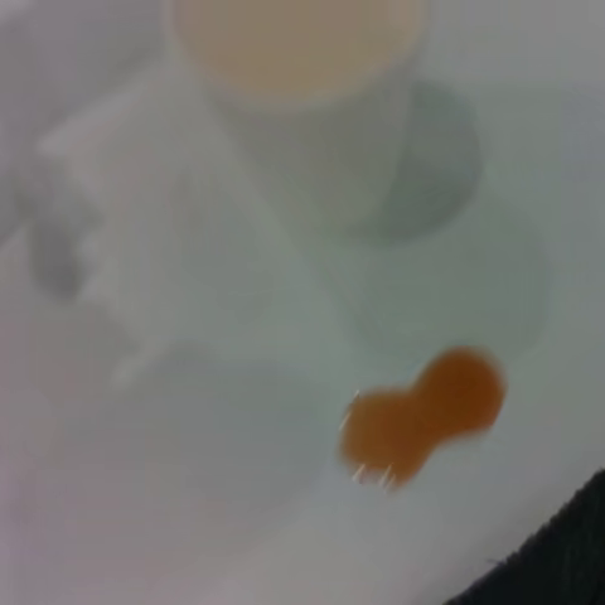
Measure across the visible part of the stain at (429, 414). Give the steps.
Actual size ≈ 6.0 cm
Edge pixels: (344, 459), (501, 377)
Size in the image = √((501 − 344)² + (459 − 377)²) = 177 px
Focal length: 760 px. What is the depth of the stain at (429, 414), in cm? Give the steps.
Depth = focal length × actual size / size in the image = 760 × 6.0 / 177 = 25.8 cm
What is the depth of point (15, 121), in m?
0.306
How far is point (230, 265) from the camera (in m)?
0.280
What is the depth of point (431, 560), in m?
0.238
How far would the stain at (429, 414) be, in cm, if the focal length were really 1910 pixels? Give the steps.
Depth = focal length × actual size / size in the image = 1910 × 6.0 / 177 = 64.7 cm
